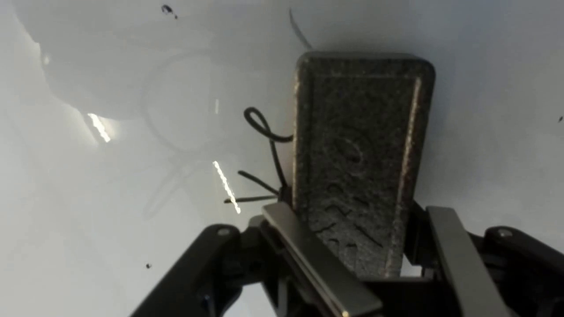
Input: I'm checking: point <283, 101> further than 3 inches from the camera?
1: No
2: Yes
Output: 2
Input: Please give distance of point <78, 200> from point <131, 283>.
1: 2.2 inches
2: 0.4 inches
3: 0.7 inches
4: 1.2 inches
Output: 1
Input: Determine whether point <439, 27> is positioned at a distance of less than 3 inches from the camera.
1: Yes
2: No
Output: 2
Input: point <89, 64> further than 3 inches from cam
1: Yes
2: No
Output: 1
